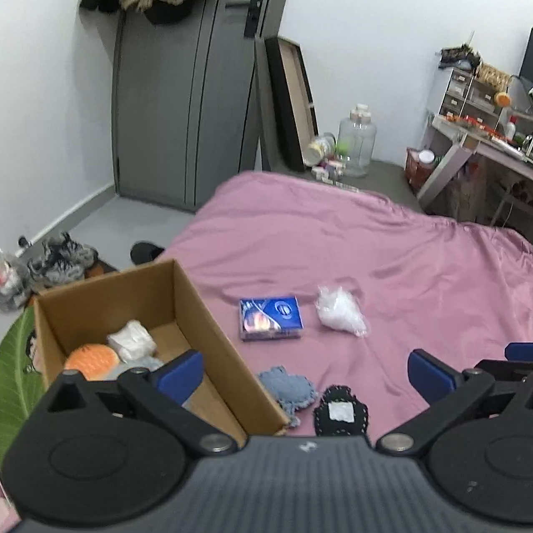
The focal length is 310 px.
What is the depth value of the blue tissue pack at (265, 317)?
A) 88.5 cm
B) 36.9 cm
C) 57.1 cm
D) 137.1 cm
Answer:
B)
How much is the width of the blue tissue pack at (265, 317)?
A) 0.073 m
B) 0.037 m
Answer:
A)
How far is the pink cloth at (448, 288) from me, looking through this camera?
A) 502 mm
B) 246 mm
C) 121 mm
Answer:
A)
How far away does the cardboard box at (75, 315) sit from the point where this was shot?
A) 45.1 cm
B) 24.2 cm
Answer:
B)
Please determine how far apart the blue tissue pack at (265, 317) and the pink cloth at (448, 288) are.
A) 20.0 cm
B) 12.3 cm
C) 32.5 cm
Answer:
C)
